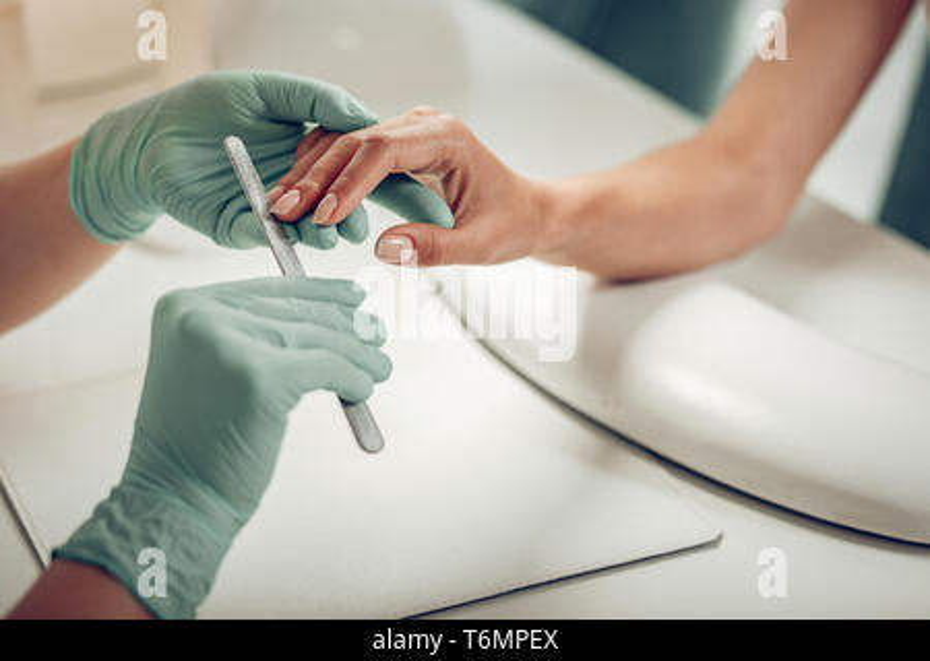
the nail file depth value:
0.704 metres
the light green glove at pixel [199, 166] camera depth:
0.764 metres
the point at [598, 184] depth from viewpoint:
0.929 metres
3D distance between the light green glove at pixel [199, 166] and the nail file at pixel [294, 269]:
0.101 metres
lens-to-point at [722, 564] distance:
0.766 metres
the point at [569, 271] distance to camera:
0.925 metres
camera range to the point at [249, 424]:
0.658 metres
